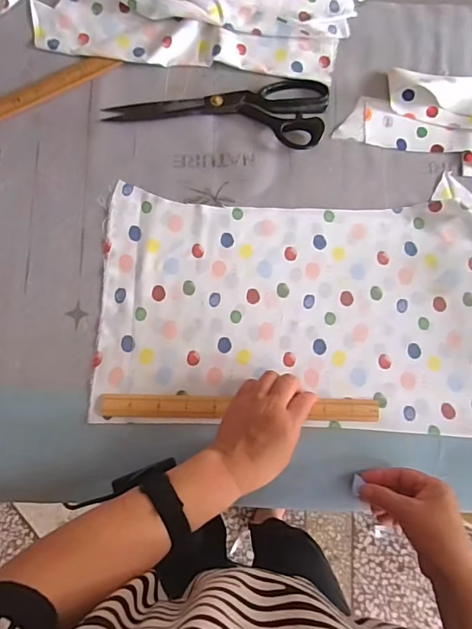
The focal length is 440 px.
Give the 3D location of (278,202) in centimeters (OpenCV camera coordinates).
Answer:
(5.7, -14.9, 57.9)

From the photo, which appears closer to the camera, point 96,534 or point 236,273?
point 96,534

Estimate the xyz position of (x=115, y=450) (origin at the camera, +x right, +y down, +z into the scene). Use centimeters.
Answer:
(-14.2, 16.1, 51.7)

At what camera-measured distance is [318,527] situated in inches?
51.94

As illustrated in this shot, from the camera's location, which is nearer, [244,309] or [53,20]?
[244,309]

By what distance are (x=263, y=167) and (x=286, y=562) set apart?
2.067 feet

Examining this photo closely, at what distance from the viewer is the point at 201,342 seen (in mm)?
546

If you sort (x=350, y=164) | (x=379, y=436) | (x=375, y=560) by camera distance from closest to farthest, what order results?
(x=379, y=436) < (x=350, y=164) < (x=375, y=560)

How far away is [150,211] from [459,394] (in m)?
0.458

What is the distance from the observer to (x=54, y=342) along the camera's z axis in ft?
1.773

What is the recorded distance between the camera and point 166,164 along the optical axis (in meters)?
0.584

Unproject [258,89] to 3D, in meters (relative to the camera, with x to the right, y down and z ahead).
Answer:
(0.032, -0.309, 0.601)

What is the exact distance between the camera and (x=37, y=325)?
0.545m

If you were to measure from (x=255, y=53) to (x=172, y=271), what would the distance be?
333mm

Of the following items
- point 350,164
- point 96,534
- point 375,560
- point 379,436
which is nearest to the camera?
point 96,534

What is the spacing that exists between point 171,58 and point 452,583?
2.274 ft

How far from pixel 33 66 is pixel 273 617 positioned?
697 mm

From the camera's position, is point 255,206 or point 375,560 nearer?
point 255,206

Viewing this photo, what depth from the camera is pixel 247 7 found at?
1.997 feet

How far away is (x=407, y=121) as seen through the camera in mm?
607

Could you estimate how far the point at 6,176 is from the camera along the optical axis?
578 millimetres

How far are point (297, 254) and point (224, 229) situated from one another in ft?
0.329

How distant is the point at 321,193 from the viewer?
58.3cm
